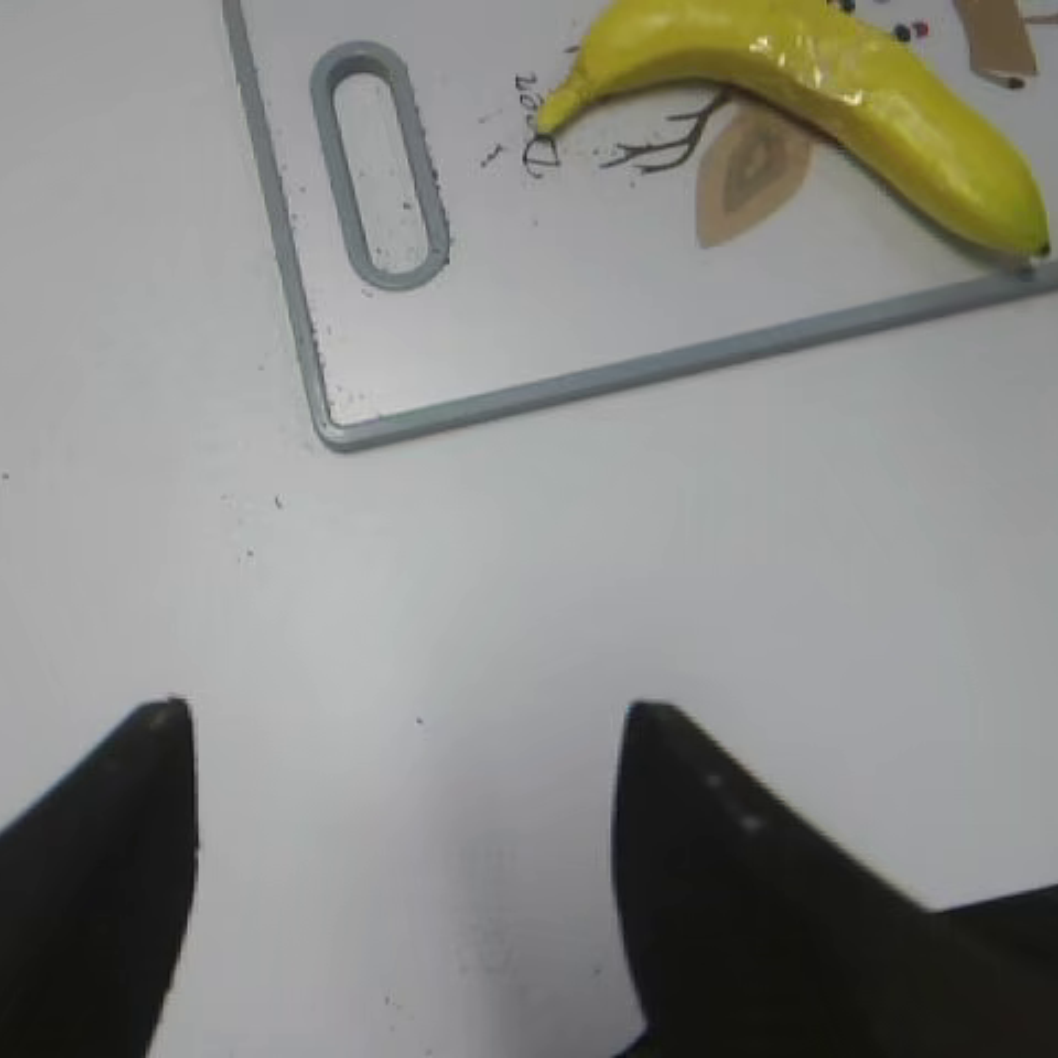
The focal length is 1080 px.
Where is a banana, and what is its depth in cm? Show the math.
Position in the image: (812, 60)
Edges: (584, 42), (1017, 153)
Size in the image = sqrt((1017 - 584)**2 + (153 - 42)**2) = 447 px
Physical size ~ 15.5 cm
Depth = focal length * physical size / size in the image = 1080 * 15.5 / 447 = 37.4 cm
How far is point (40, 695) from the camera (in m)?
0.409
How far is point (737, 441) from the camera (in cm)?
39.9
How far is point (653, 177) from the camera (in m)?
0.420
